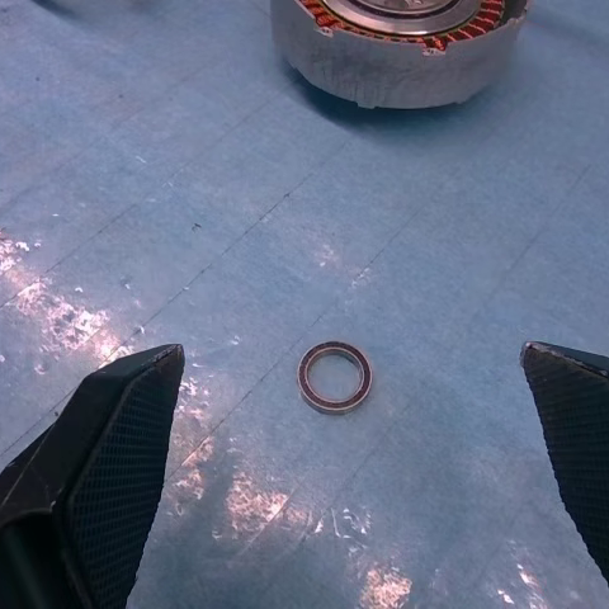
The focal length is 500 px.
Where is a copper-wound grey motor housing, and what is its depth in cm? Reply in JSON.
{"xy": [374, 69], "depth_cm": 19.0}
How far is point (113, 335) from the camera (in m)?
0.162
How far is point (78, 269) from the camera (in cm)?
17.5
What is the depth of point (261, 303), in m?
0.171
